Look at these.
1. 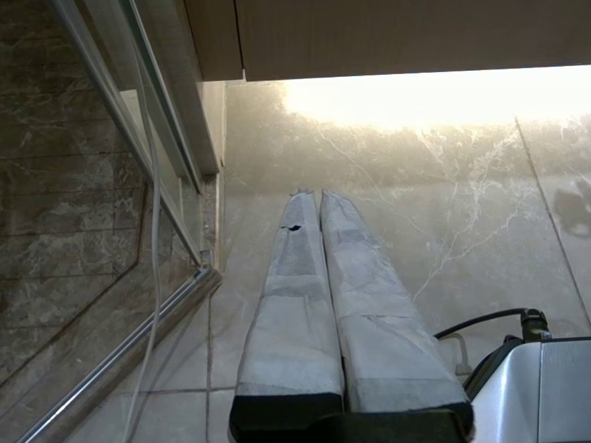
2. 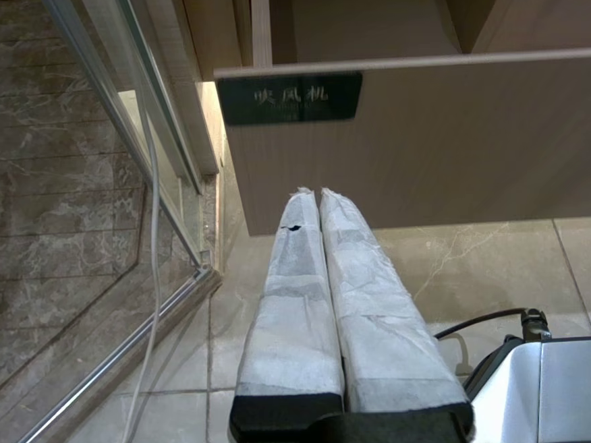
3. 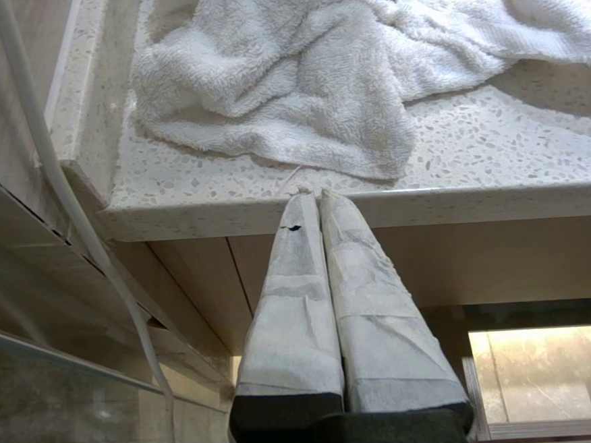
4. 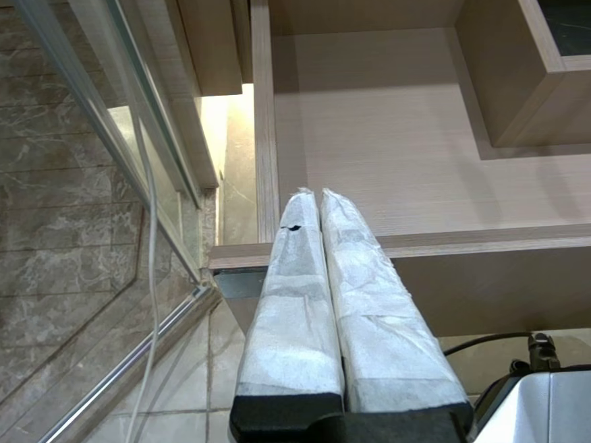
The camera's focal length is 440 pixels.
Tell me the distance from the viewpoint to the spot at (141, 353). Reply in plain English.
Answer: That's 544 mm.
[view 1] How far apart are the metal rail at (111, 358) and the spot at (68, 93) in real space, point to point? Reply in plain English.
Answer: Just about 477 mm.
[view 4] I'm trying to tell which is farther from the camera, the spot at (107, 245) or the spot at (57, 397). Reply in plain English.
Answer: The spot at (107, 245).
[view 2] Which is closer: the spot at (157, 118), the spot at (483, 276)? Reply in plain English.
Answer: Looks like the spot at (157, 118).
